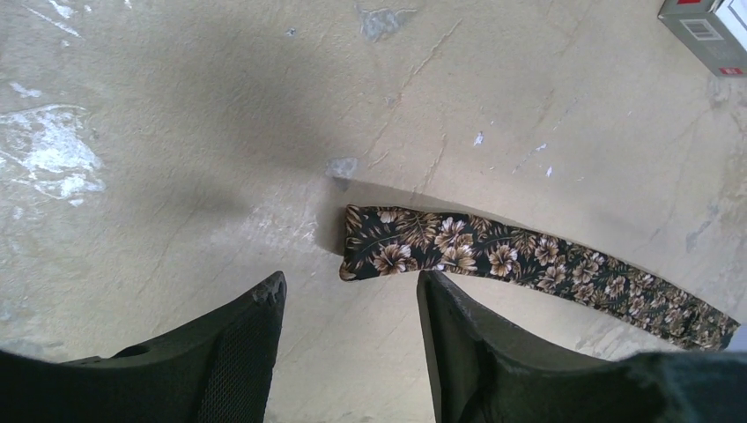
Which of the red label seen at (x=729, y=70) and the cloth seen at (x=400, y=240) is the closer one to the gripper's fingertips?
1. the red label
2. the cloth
2
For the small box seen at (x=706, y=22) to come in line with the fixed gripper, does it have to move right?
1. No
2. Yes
1
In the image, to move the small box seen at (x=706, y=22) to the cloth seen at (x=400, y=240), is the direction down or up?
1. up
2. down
2
